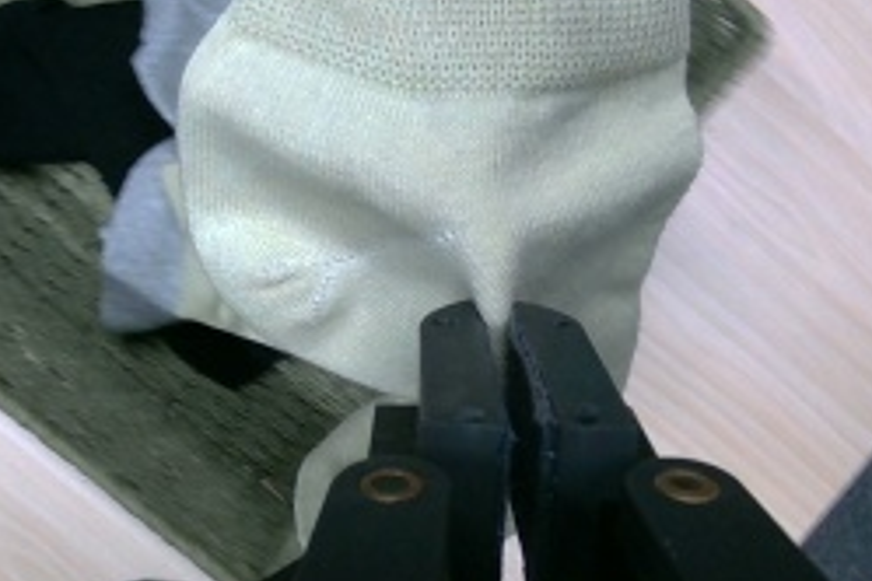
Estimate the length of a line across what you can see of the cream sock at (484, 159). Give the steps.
Real size: about 8.4 cm
Endpoints: (184, 154), (695, 163)
Size in pixels = sqrt((695 - 184)^2 + (163 - 154)^2) = 511 px
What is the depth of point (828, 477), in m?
0.373
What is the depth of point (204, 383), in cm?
36.1
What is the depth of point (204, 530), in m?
0.268
